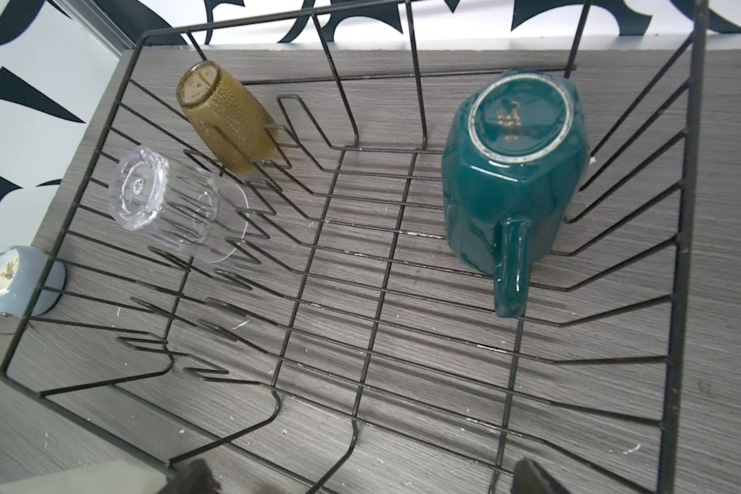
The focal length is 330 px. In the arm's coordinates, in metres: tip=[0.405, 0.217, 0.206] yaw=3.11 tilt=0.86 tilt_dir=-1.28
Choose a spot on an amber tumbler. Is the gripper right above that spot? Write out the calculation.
Amber tumbler: at (224, 121)
Where the gripper would land: (442, 431)
Offset right in the picture ≈ -0.169 m
Offset up in the picture ≈ 0.261 m
Picture right, in the arm's axes = (cos(yaw), sin(yaw)) = (cos(3.11), sin(3.11)) = (-1.000, 0.032)
Picture up, in the arm's axes = (-sin(yaw), cos(yaw)) = (-0.032, -1.000)
Move = offset right × picture right + offset up × picture up = -0.169 × (-1.000, 0.032) + 0.261 × (-0.032, -1.000) = (0.161, -0.266) m
Target = tip + move = (0.405, 0.217) + (0.161, -0.266) = (0.566, -0.049) m
Length of the move = √(0.161² + (-0.266)²) = 0.311 m
Lined up (within 0.02 m)? 0.311 ≥ 0.02, so no
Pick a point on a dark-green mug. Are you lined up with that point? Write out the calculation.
Dark-green mug: at (510, 177)
Where the gripper would land: (442, 431)
Offset right in the picture ≈ 0.059 m
Offset up in the picture ≈ 0.115 m
Picture right, in the arm's axes = (cos(yaw), sin(yaw)) = (cos(3.11), sin(3.11)) = (-1.000, 0.032)
Picture up, in the arm's axes = (-sin(yaw), cos(yaw)) = (-0.032, -1.000)
Move = offset right × picture right + offset up × picture up = 0.059 × (-1.000, 0.032) + 0.115 × (-0.032, -1.000) = (-0.063, -0.113) m
Target = tip + move = (0.405, 0.217) + (-0.063, -0.113) = (0.342, 0.104) m
Length of the move = √((-0.063)² + (-0.113)²) = 0.129 m
Lined up (within 0.02 m)? 0.129 ≥ 0.02, so no
